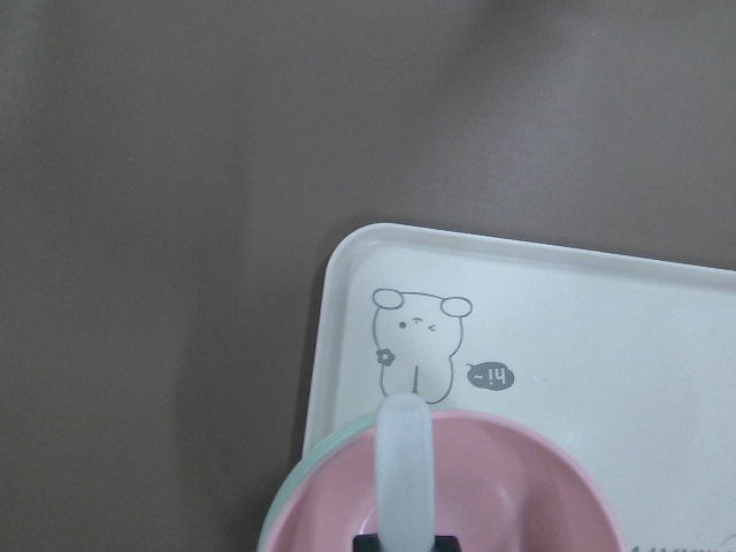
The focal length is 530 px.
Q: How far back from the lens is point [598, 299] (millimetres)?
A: 329
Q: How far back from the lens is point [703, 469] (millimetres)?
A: 320
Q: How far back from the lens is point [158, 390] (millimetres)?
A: 281
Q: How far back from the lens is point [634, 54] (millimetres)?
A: 368
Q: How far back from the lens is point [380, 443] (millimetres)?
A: 164
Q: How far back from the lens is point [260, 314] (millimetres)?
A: 296
